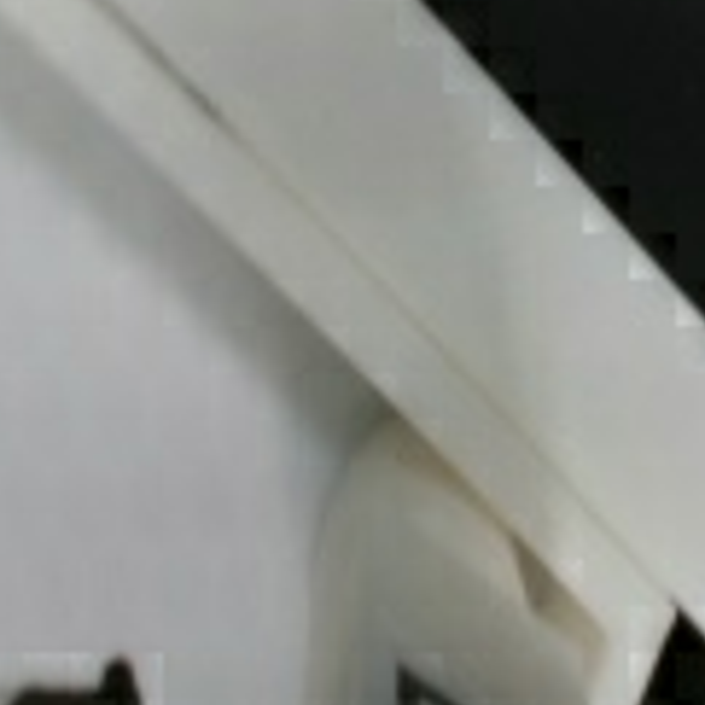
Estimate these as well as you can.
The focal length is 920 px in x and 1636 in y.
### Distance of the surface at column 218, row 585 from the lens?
0.151 m.

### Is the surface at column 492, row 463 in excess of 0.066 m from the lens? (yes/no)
Yes.

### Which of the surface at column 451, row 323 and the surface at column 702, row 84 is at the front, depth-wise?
The surface at column 451, row 323.

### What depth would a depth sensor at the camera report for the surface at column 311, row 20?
0.112 m.

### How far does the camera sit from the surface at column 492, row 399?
0.119 m.

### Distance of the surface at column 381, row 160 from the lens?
0.114 m.

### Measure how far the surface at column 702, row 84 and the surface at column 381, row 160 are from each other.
0.059 m.

